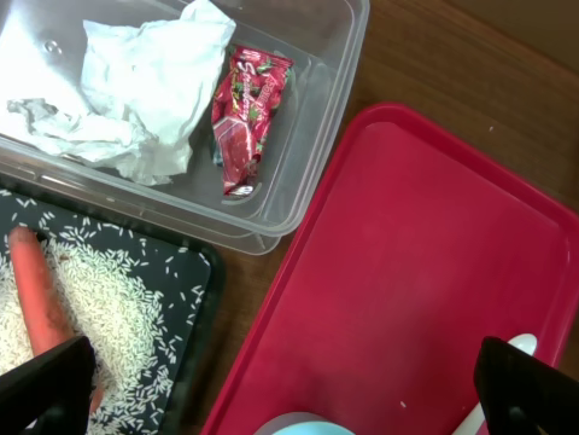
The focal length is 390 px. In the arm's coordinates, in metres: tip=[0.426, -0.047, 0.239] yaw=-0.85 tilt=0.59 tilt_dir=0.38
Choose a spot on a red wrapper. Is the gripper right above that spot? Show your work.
Red wrapper: pixel (249, 92)
Spot straight below the gripper: (222, 283)
Offset right in the picture ≈ 0.015 m
Offset up in the picture ≈ 0.158 m
Picture right, in the arm's axes = (cos(yaw), sin(yaw)) = (cos(-0.85), sin(-0.85)) = (0.660, -0.751)
Picture up, in the arm's axes = (-sin(yaw), cos(yaw)) = (0.751, 0.660)
Move = offset right × picture right + offset up × picture up = 0.015 × (0.660, -0.751) + 0.158 × (0.751, 0.660) = (0.129, 0.093) m
New position = tip + move = (0.426, -0.047) + (0.129, 0.093) = (0.555, 0.046) m
Length of the move = √(0.129² + 0.093²) = 0.159 m
Lined up (within 0.02 m)? 0.159 ≥ 0.02, so no
